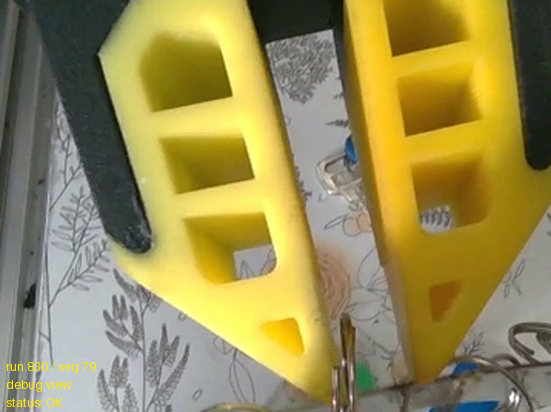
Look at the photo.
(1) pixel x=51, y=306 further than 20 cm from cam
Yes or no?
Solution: yes
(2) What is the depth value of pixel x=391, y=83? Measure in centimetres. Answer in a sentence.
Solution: Pixel x=391, y=83 sits about 7.8 cm away.
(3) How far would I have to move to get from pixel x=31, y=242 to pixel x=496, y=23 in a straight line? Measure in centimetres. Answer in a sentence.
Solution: It comes to 25.2 cm.
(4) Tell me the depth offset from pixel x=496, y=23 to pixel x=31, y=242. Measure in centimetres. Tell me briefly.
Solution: Something like 20.6 cm.
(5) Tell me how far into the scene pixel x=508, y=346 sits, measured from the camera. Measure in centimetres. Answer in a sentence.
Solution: I'd estimate 25.1 cm.
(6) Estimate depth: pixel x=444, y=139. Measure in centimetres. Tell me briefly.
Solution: Around 8.0 cm.
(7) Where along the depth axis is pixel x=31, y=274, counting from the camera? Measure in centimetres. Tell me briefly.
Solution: Roughly 27.6 cm.
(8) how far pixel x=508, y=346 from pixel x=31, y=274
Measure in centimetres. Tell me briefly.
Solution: Close to 21.2 cm.
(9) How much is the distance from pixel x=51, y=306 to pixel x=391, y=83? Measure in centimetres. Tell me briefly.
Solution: About 22.1 cm, straight-line.
